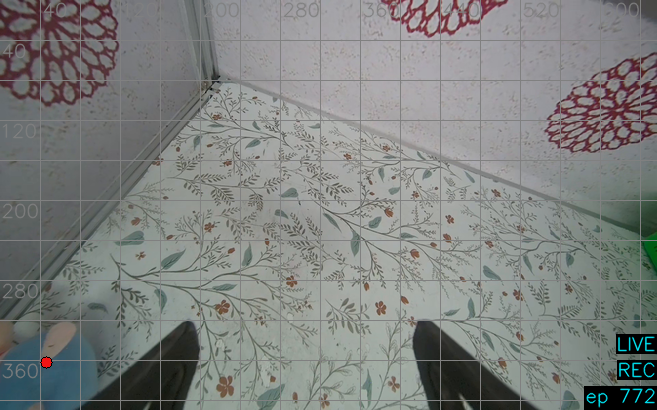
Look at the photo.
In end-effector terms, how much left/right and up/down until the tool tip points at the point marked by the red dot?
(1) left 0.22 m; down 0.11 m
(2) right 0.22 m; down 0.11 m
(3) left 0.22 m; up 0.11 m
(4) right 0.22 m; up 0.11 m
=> 1
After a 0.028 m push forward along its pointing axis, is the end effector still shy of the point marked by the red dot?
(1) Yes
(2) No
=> 1
